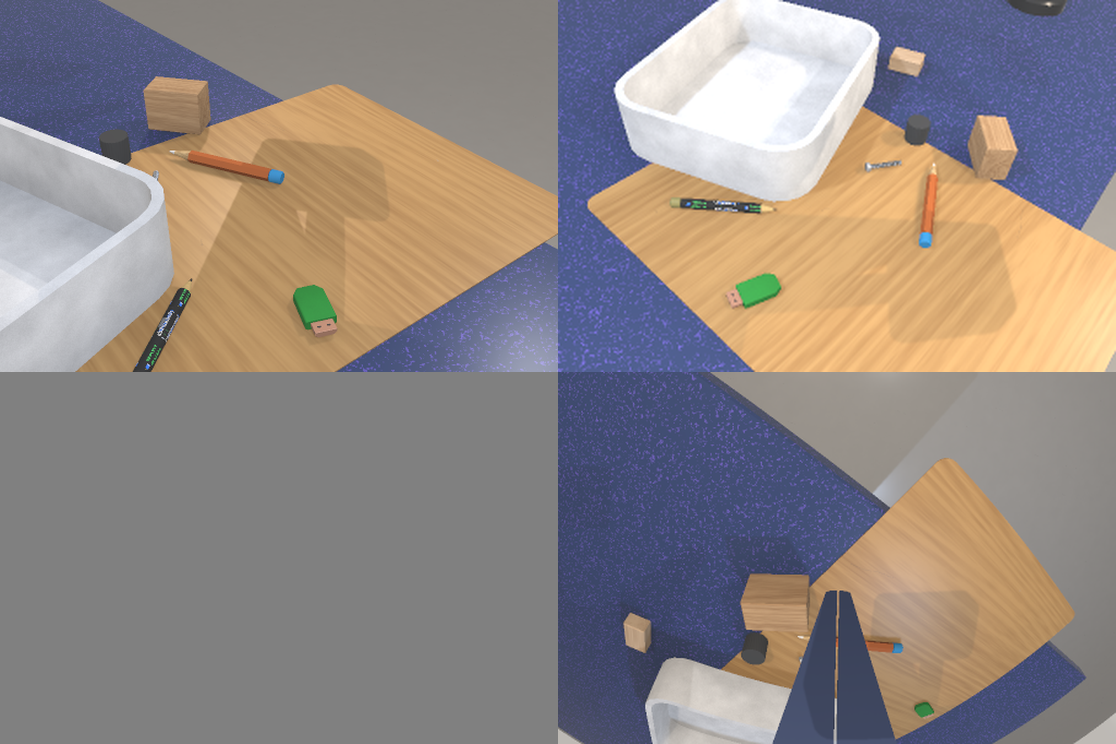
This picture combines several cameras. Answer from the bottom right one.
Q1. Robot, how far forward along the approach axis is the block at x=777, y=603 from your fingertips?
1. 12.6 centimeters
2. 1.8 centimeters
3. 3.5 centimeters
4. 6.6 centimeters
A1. 4

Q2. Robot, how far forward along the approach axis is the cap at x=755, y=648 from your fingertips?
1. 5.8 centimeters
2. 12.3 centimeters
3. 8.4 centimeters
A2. 1

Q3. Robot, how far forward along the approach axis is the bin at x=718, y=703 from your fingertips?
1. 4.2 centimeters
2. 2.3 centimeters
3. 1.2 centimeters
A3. 3

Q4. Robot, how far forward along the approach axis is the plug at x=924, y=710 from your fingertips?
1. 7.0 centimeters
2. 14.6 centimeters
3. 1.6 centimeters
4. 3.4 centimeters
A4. 4

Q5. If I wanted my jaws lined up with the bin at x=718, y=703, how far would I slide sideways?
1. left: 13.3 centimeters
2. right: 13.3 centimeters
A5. 1

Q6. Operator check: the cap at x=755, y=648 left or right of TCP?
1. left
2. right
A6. 1

